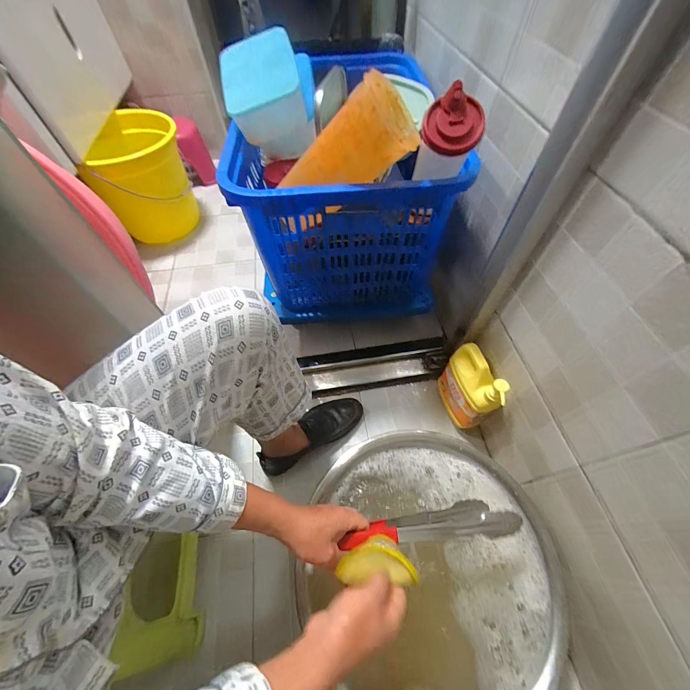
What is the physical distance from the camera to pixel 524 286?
0.541m

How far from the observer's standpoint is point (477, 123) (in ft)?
1.377

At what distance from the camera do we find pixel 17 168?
302 mm

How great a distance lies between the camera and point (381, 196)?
504 mm

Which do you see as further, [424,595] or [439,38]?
[439,38]

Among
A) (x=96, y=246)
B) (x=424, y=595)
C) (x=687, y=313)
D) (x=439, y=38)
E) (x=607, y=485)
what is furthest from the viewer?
(x=439, y=38)

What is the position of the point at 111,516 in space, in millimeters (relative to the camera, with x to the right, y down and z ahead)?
(-240, 176, 310)

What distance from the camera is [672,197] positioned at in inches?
12.09

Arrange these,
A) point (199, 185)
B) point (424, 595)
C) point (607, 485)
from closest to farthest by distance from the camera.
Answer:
point (607, 485), point (424, 595), point (199, 185)

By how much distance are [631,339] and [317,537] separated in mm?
477

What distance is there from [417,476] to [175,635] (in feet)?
1.787

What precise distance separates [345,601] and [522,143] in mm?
719

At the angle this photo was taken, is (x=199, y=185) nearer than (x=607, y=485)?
No

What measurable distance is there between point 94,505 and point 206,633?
1.551 feet

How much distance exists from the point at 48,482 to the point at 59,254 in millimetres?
297

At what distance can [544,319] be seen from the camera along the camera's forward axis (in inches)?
20.18

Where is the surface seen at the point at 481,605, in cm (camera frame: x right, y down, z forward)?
(23.0, 43.9, 51.0)

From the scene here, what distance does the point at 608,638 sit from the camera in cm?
47.1

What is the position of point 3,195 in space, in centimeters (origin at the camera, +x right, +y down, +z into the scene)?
(-36.4, -16.0, 32.2)

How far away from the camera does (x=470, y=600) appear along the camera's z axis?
0.510 meters

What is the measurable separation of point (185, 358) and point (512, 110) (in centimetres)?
65.3

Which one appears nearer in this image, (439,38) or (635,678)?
(635,678)

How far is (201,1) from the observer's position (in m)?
1.200
